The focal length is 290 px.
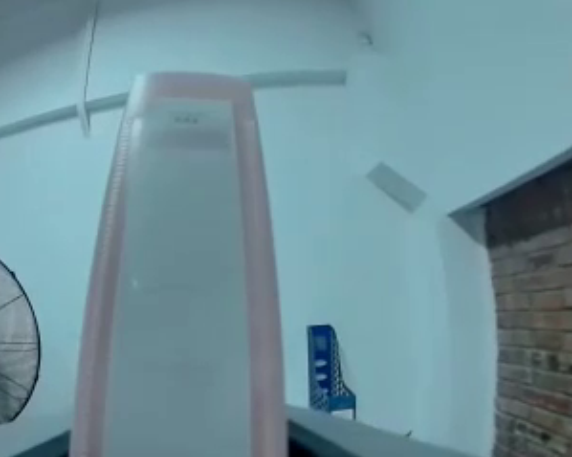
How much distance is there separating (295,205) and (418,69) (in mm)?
743

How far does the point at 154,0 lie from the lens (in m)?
1.329

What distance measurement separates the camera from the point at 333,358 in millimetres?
1001

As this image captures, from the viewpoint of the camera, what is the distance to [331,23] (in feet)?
4.604

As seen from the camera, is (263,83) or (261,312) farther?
(263,83)

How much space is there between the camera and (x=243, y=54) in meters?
1.271

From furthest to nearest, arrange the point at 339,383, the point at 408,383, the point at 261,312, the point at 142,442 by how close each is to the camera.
the point at 408,383 > the point at 339,383 > the point at 261,312 > the point at 142,442

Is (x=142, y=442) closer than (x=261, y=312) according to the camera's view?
Yes

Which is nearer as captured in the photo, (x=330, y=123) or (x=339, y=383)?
(x=339, y=383)

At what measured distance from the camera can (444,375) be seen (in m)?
0.966

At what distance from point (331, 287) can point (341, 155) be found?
54.9 centimetres

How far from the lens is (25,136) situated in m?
1.081

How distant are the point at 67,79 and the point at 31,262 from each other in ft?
3.206

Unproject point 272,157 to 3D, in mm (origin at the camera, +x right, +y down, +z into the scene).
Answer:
(-49, -294, 1213)

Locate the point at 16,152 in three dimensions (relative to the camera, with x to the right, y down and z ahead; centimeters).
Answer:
(-134.1, -45.2, 105.3)

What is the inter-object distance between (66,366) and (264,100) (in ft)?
4.774

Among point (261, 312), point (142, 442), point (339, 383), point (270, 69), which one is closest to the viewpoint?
point (142, 442)

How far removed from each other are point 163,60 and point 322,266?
1.186 metres

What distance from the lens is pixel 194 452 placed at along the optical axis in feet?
0.179

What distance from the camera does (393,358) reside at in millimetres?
1080

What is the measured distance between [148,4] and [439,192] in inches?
67.92

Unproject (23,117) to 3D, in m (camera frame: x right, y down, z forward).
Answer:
(-1.284, -0.633, 1.050)

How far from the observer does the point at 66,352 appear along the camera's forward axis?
0.872 m
